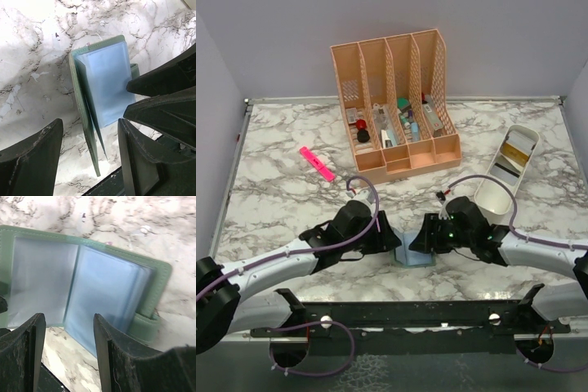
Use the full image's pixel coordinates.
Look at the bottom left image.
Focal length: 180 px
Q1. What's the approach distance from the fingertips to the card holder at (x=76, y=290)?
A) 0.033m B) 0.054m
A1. A

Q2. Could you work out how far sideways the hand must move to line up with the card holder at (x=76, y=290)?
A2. 0.007m right.

